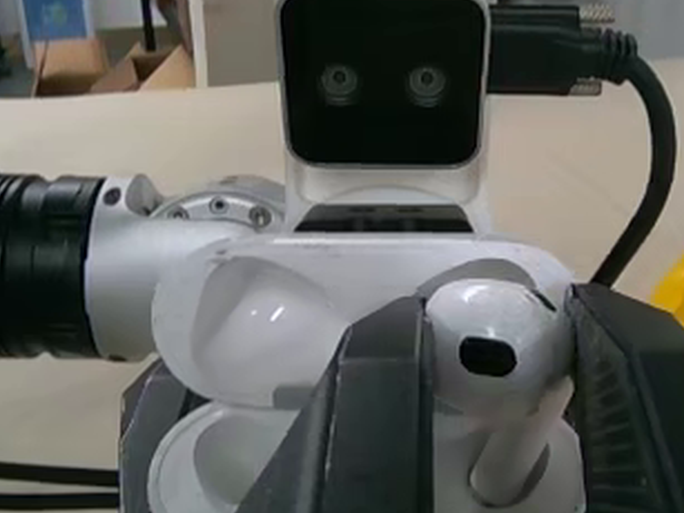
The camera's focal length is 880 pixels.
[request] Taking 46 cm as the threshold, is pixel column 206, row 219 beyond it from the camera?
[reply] no
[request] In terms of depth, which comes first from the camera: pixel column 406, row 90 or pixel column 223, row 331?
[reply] pixel column 223, row 331
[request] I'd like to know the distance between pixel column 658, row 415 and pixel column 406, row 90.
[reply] 11.7 cm
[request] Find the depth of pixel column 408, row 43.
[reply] 16.9 cm
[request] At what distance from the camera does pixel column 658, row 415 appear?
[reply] 6.8 cm
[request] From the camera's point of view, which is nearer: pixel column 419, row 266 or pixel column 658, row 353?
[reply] pixel column 658, row 353
